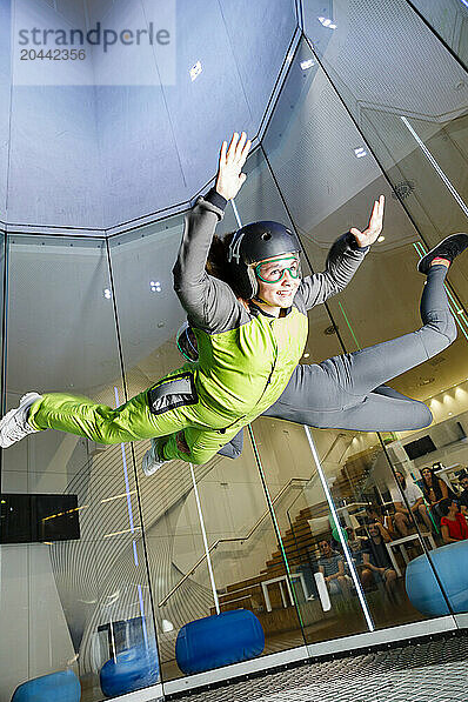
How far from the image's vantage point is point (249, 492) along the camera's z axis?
4241 mm

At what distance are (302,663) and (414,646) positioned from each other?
955 mm

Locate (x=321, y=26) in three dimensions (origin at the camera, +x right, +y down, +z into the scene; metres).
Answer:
(0.70, -2.59, 3.92)

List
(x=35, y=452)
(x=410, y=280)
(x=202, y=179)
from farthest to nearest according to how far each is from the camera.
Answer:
(x=202, y=179) > (x=35, y=452) > (x=410, y=280)

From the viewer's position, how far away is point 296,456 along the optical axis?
13.5 ft

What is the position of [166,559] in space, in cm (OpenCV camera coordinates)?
(-56, 171, 404)

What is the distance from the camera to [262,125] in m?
4.65

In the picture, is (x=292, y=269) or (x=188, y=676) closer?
(x=292, y=269)

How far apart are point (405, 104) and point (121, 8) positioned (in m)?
3.82

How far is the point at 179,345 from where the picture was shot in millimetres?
1960

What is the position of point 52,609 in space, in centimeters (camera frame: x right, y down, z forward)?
(-136, 193, 367)

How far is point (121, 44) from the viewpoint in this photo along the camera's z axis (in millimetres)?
5406

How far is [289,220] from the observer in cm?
442

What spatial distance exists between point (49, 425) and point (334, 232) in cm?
275

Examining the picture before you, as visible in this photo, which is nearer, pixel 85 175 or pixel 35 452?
pixel 35 452

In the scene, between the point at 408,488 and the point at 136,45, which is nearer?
the point at 408,488

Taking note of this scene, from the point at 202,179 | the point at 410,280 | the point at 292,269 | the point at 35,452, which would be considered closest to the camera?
the point at 292,269

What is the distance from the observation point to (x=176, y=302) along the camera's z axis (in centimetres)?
497

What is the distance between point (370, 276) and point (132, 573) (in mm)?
2965

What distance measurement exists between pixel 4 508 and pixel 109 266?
2.56 meters

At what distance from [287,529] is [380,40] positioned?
3.65 meters

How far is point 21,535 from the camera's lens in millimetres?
3813

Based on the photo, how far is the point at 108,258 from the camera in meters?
5.23
